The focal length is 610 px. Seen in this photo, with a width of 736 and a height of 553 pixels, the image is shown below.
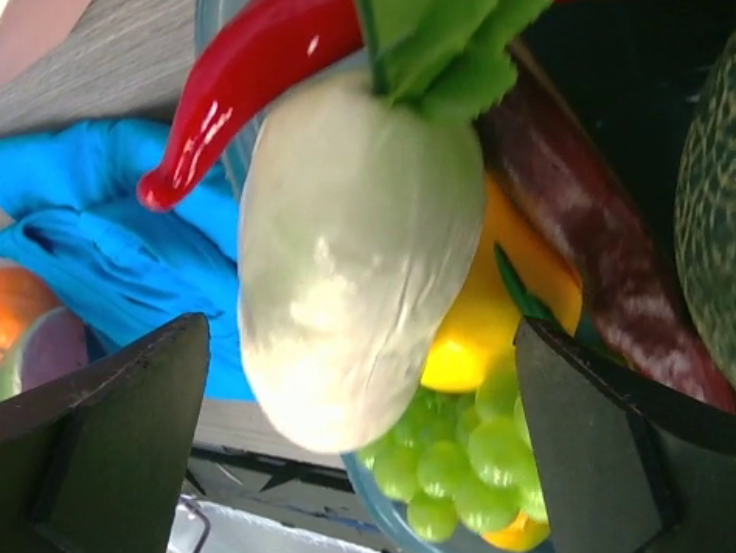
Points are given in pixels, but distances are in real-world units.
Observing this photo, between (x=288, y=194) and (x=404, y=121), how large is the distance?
0.026 meters

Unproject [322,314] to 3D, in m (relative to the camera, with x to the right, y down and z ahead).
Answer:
(-0.009, 0.008, 0.123)

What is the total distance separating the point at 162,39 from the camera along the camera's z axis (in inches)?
10.00

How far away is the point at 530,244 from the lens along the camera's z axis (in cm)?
17.5

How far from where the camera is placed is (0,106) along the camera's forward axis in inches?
13.47

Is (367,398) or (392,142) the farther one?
(367,398)

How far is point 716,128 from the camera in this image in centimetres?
10.8

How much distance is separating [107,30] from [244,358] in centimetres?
18.3

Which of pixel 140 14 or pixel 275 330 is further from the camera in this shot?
pixel 140 14

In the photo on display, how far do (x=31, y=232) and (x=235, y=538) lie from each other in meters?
0.593

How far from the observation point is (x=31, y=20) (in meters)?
0.189

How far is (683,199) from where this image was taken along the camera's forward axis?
121 mm

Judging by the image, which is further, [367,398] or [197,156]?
[367,398]

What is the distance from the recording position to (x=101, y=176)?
0.317m

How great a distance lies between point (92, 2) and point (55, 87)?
0.071 m

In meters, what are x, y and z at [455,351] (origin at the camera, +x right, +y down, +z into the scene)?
(0.027, 0.023, 0.187)

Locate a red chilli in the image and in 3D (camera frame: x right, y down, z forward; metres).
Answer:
(246, 70), at (-0.023, -0.039, 0.114)

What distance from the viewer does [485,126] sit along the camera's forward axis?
126mm
